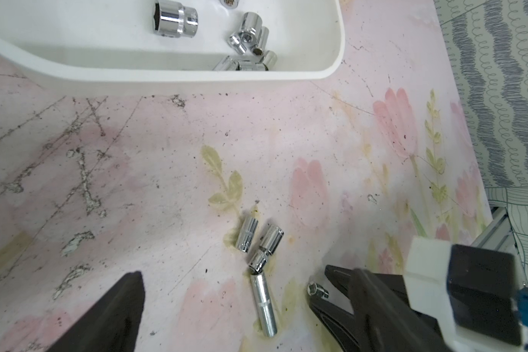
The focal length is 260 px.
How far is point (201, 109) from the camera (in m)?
0.216
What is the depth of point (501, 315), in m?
0.129
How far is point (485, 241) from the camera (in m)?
0.462
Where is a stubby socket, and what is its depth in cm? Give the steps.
Location: (174, 18)
Endpoints: (153, 16), (198, 22)
Size in pixels = sqrt((198 - 153)^2 + (22 - 16)^2) = 45 px
Actual size: about 3.5 cm
Depth = focal length * actual size / size in pixels = 260 * 3.5 / 45 = 20.2 cm
